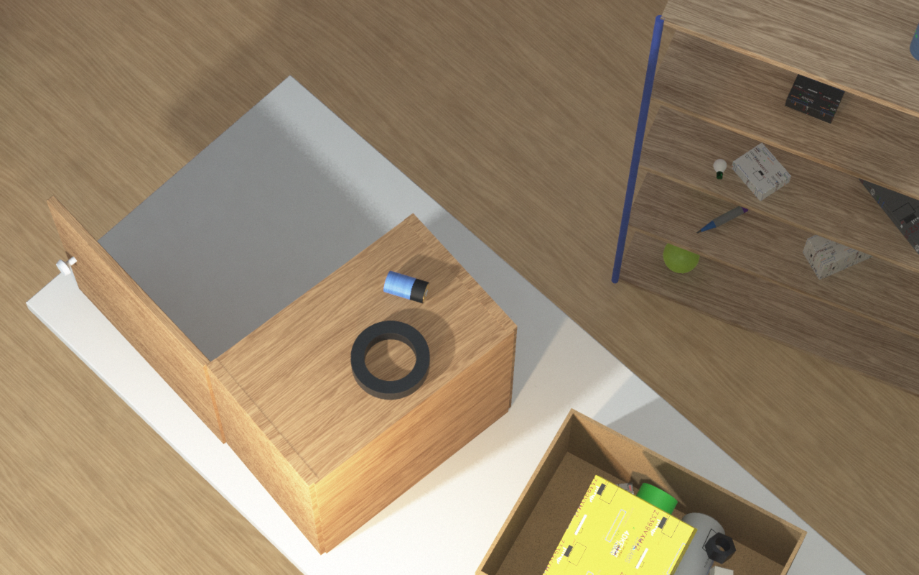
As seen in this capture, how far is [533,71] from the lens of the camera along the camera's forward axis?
4749 mm

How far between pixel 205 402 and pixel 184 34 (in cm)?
170.8

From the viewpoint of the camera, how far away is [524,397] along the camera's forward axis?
342.3 centimetres

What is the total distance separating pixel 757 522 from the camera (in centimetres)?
320.8

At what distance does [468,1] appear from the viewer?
4826 millimetres

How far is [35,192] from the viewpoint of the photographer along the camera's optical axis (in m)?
4.612

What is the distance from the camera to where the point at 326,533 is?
3.229m

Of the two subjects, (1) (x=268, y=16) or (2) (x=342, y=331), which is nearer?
(2) (x=342, y=331)

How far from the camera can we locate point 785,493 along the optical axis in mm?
4332

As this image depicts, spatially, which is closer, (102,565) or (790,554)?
(790,554)

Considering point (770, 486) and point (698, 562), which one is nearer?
point (698, 562)

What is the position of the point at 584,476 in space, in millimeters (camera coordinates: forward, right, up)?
(3363, 199, -301)

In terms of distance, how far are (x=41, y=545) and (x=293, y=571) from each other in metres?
0.514

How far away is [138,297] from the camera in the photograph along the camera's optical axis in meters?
3.140

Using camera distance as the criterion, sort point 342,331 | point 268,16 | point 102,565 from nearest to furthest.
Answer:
point 342,331, point 102,565, point 268,16

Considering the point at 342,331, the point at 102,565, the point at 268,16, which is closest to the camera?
the point at 342,331

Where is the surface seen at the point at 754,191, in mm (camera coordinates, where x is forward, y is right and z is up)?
(4015, 561, 182)

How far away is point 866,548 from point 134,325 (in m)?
1.716

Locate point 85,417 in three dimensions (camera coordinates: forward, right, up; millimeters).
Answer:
(4391, -778, -271)

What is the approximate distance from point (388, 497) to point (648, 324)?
51.44 inches

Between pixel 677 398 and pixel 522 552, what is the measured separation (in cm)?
117.9

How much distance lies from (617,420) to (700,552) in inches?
12.14

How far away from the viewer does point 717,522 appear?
3226 mm
